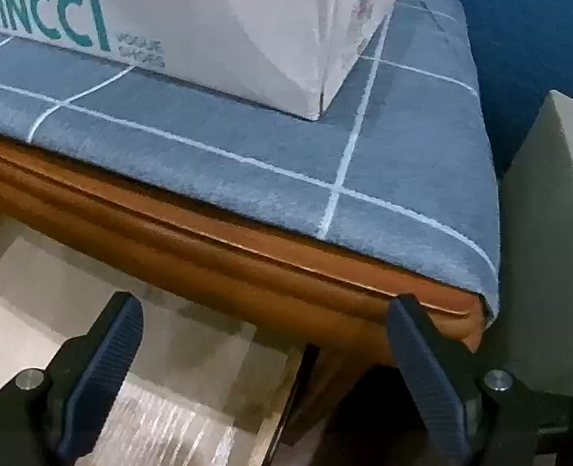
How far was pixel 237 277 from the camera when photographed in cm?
14.0

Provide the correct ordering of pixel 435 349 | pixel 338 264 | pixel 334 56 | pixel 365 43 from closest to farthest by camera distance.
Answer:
pixel 435 349 < pixel 338 264 < pixel 334 56 < pixel 365 43

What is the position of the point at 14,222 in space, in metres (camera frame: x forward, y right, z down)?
(0.379, -0.302, -0.004)

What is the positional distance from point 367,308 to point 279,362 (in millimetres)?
222

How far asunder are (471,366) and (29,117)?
7.32 inches

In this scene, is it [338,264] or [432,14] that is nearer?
[338,264]

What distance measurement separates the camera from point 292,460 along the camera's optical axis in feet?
1.654

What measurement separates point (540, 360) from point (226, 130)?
0.229 metres

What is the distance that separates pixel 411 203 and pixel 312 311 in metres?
0.054

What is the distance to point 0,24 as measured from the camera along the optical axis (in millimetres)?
216

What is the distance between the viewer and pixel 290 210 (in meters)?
0.137

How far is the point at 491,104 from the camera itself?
18.41 inches

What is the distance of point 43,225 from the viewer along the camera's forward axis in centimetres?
15.4

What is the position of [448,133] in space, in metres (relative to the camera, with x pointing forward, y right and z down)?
(0.186, 0.082, -0.048)

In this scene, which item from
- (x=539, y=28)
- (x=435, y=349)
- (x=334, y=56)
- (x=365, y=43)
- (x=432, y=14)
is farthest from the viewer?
(x=539, y=28)

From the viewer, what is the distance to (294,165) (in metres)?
0.151

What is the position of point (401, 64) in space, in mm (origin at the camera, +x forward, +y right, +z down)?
(226, 72, -101)

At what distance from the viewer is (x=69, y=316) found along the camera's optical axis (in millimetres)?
334

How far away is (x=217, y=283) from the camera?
14.2cm

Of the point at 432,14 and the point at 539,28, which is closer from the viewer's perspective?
the point at 432,14

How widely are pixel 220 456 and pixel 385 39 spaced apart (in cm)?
33.1

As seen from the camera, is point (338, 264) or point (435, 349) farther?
point (338, 264)

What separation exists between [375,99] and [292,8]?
0.242 feet
